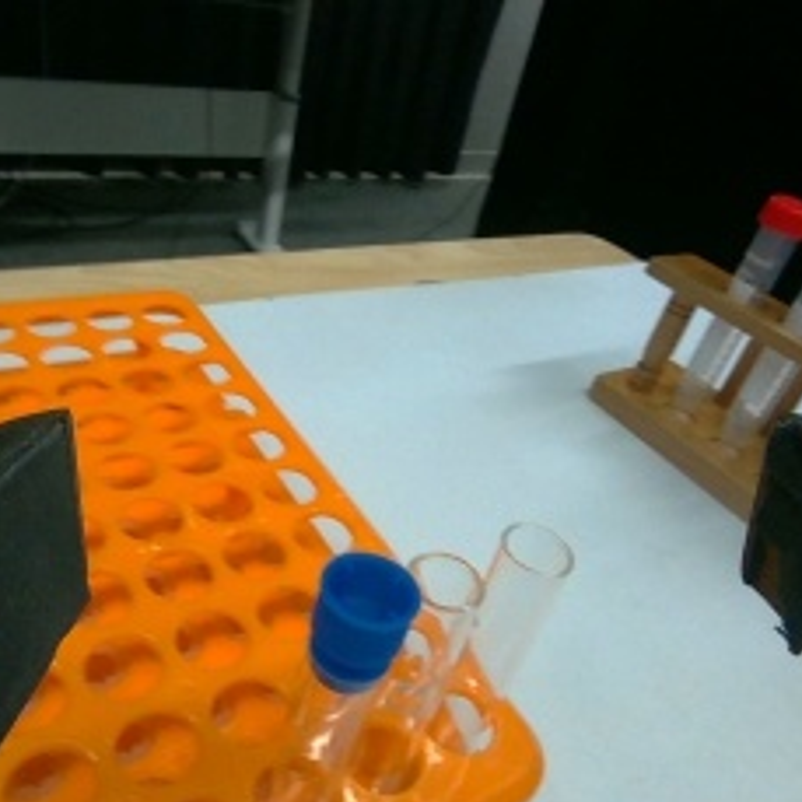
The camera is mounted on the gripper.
> How much jaw opening does the smooth blue plastic cap at pixel (365, 607) require, in cm? Just the number.
1.4
> What is the maximum extent of the smooth blue plastic cap at pixel (365, 607), in cm? Just the number.
2.3
> Which lies at a shorter distance from the camera: the smooth blue plastic cap at pixel (365, 607) or the glossy orange plastic rack at pixel (138, 747)?
smooth blue plastic cap
